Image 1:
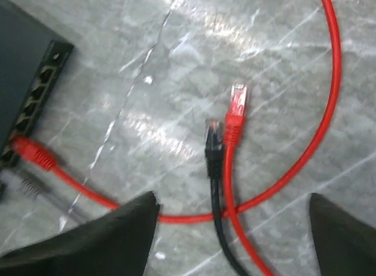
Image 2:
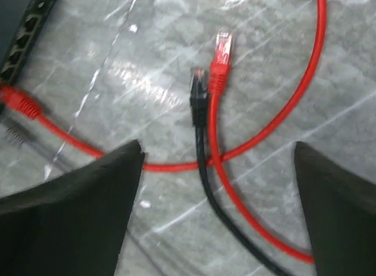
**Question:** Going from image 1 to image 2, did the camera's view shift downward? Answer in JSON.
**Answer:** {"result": "yes"}

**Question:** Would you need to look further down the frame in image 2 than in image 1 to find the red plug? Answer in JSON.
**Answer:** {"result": "no"}

